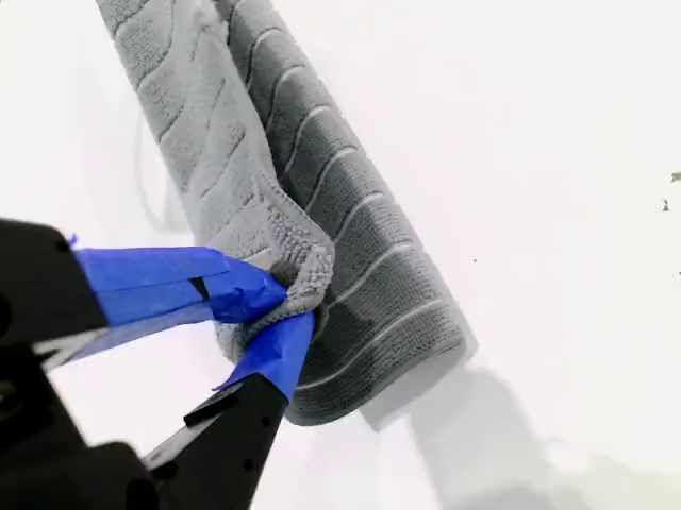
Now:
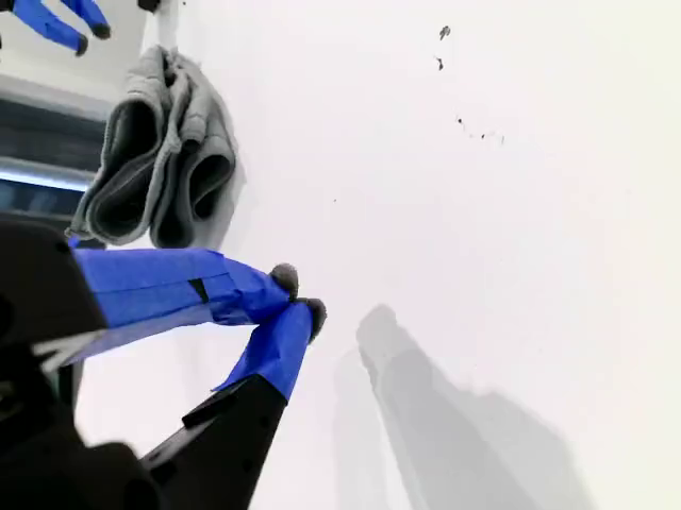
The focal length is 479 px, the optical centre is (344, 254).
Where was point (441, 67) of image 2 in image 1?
[665, 209]
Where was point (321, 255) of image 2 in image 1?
[456, 309]
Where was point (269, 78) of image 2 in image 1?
[391, 74]
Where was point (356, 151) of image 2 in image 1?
[527, 232]
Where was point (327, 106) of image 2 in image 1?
[488, 161]
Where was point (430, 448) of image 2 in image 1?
out of view
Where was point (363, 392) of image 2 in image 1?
[500, 450]
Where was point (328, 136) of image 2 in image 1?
[484, 194]
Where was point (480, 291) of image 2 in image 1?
[661, 426]
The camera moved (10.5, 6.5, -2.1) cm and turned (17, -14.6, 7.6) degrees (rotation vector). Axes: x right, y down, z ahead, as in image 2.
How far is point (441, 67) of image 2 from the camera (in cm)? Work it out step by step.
In image 1: (665, 209)
Lens distortion: small
Corrected for the turn = (665, 209) rotated by (-17, 14.6, -7.6) degrees = (883, 297)
Parallax in x = 883 - 441 = 442 px
Pixels from centre = 883 - 344 = 539 px
Depth = (focal length × move right - pixels from centre × move ahead) / parallax = (479 × 10.5 - 539 × (-2.1)) / 442 = (5029.5 - (-1131.9)) / 442 = 6161.4 / 442 = 13.9 cm
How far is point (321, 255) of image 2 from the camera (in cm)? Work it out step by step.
In image 1: (456, 309)
Lens distortion: small
Corrected for the turn = (456, 309) rotated by (-17, 14.6, -7.6) degrees = (631, 450)
Parallax in x = 631 - 321 = 310 px
Pixels from centre = 631 - 344 = 287 px
Depth = (focal length × move right - pixels from centre × move ahead) / parallax = (479 × 10.5 - 287 × (-2.1)) / 310 = (5029.5 - (-602.7)) / 310 = 5632.2 / 310 = 18.2 cm
